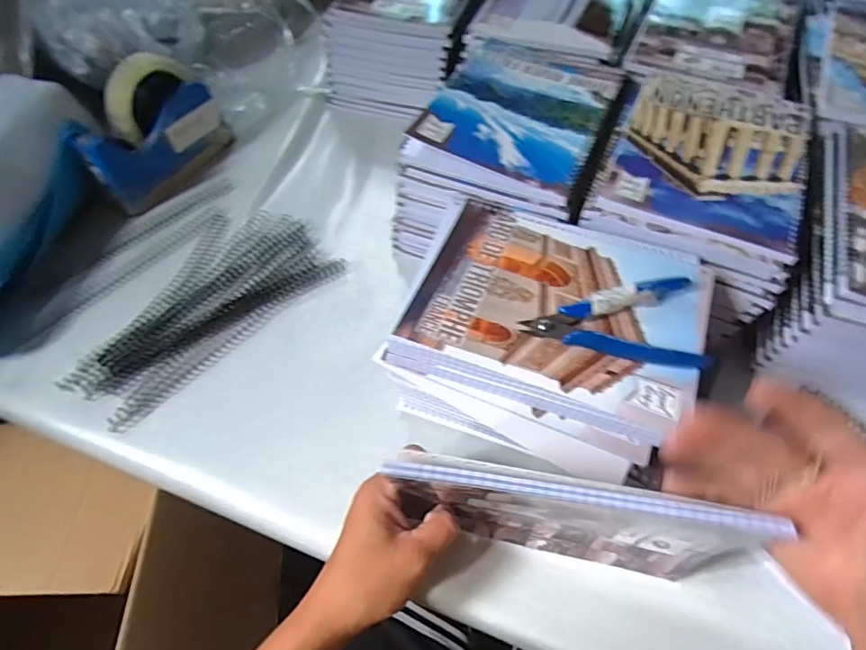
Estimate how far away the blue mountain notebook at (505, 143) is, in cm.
46.3
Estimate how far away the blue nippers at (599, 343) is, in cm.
33.8
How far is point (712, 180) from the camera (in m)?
0.423
